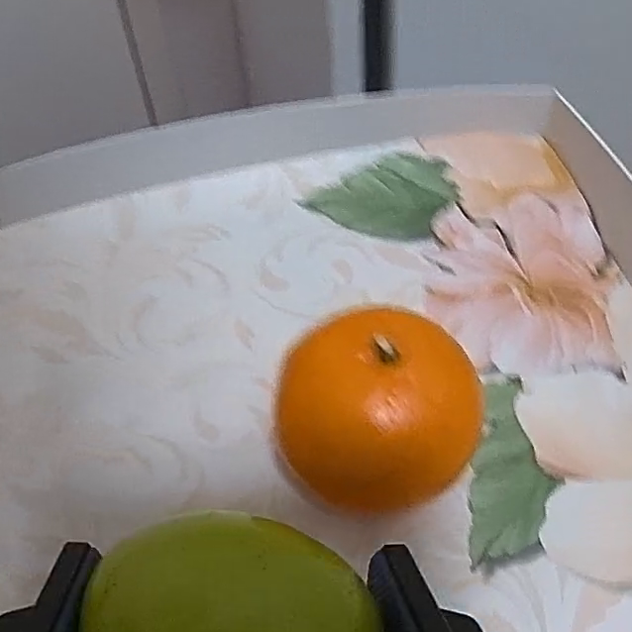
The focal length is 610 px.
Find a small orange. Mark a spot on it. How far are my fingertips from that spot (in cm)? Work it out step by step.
Where the fingertips would meet: pixel (236, 573), depth: about 12.9 cm
Small orange: pixel (380, 397), depth: about 14.9 cm
Ahead = object depth - fingertip depth = 14.9 - 12.9 = 2.0 cm
Right of the fingertips: about 3.6 cm
Down from the fingertips: about -3.8 cm
Distance = sqrt(ahead^2 + right^2 + down^2) = sqrt(2.0^2 + 3.6^2 + (-3.8)^2) = 5.6 cm
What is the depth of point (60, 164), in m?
0.245
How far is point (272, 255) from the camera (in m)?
0.242
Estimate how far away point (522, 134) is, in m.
0.247
